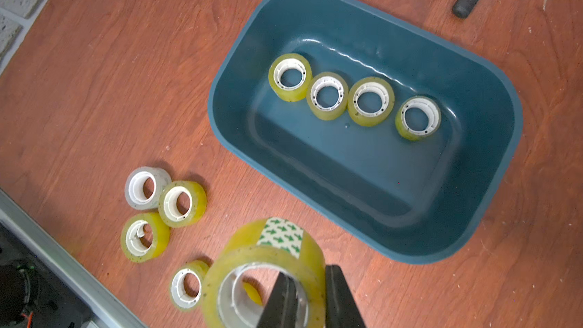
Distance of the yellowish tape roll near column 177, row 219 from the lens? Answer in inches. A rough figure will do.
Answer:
10 inches
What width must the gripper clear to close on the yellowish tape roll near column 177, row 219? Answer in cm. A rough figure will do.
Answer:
5 centimeters
